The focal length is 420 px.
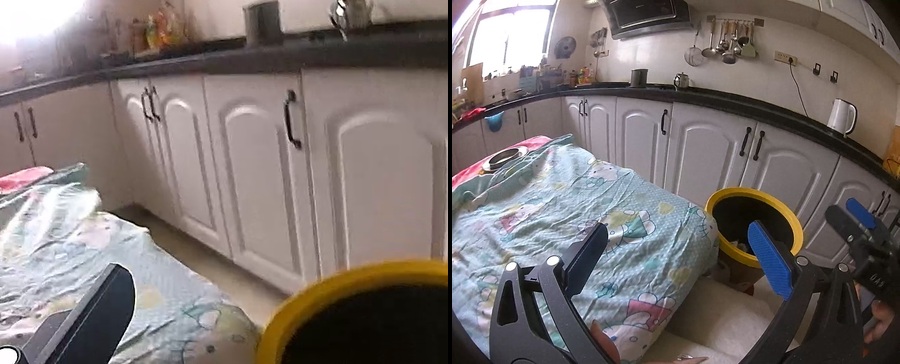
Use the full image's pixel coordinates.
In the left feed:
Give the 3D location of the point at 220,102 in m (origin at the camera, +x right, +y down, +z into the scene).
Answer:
(-0.011, -0.210, 1.103)

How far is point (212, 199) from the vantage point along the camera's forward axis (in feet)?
4.32

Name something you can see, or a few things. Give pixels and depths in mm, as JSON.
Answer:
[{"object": "bin", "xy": [269, 362], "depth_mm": 328}]

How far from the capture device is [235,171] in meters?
1.15

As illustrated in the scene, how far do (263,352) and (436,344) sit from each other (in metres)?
0.22

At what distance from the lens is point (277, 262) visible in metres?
1.12

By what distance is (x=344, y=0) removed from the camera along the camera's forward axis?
3.708ft

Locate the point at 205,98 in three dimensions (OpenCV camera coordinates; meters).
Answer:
(-0.052, -0.233, 1.152)

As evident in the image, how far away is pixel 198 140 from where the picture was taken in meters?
1.28

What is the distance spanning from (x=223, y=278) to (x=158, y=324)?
109.0cm

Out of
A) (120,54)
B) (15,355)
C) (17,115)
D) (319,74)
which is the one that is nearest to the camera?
(15,355)

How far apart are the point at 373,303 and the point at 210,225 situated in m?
0.98

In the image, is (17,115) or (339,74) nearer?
(339,74)

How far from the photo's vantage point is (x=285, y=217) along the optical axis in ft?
3.34

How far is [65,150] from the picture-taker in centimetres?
174.8

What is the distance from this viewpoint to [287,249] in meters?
1.06

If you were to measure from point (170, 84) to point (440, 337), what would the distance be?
112.9 centimetres

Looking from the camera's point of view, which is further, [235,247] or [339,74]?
[235,247]
